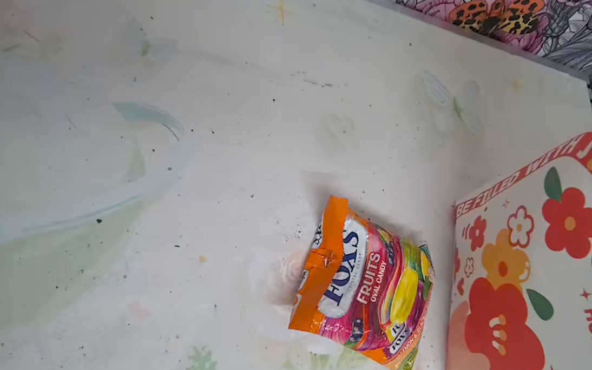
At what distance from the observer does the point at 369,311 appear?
0.317 meters

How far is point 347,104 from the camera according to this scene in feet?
1.386

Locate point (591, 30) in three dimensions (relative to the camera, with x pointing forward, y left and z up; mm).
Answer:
(550, -486, 239)

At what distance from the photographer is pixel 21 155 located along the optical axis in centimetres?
31.2

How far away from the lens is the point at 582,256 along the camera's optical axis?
8.83 inches

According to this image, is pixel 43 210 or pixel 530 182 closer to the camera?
pixel 530 182

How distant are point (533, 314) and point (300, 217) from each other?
22.3 centimetres

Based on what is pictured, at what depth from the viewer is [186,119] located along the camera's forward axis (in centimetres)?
35.9

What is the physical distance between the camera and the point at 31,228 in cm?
29.9

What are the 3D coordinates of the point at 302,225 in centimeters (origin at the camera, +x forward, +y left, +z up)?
(36.4, -0.8, -3.9)

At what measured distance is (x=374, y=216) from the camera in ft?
1.288

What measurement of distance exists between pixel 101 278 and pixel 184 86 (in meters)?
0.171

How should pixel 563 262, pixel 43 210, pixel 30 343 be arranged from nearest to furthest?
pixel 563 262, pixel 30 343, pixel 43 210

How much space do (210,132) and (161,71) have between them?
0.213ft

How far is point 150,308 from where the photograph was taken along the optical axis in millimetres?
304

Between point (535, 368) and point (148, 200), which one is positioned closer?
point (535, 368)

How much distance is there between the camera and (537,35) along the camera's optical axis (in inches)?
22.27

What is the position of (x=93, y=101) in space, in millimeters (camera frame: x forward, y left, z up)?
(339, 161, 62)

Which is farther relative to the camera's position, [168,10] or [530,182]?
[168,10]

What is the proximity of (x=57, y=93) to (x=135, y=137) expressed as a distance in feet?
0.201

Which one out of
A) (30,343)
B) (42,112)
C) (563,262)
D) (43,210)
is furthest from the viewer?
(42,112)

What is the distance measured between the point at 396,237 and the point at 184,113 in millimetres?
227

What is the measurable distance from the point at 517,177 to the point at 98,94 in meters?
0.367
